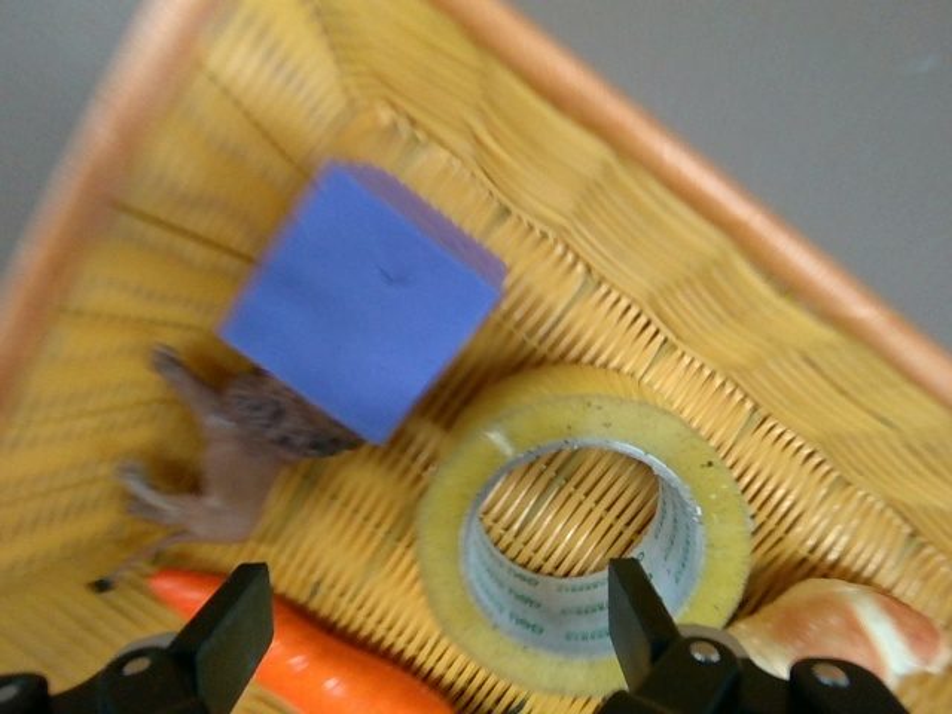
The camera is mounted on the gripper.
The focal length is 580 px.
(1) What horizontal-and-vertical displacement aligns the gripper with the yellow basket at (652, 275)? In cm, please. Format: JSON Use signs: + is right and down.
Solution: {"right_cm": 6.9, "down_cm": -8.4}
(2) What horizontal-and-vertical displacement aligns the gripper with the tape at (533, 628)? In cm, please. Format: JSON Positive means right and down.
Solution: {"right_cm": 3.1, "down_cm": 4.5}
(3) how much further forward from the gripper tips to the yellow basket at (652, 275)
In cm, please. Format: JSON
Solution: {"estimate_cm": 3.8}
(4) How much farther forward along the approach axis is the tape at (533, 628) than the fingertips? In cm, please. Format: JSON
Solution: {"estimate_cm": 4.2}
